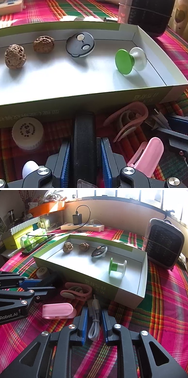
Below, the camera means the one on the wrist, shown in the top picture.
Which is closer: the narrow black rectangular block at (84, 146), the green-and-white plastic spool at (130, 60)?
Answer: the narrow black rectangular block
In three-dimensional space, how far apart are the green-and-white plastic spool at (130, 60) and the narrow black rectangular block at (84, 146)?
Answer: approximately 12.2 cm
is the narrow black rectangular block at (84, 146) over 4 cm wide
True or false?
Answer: false
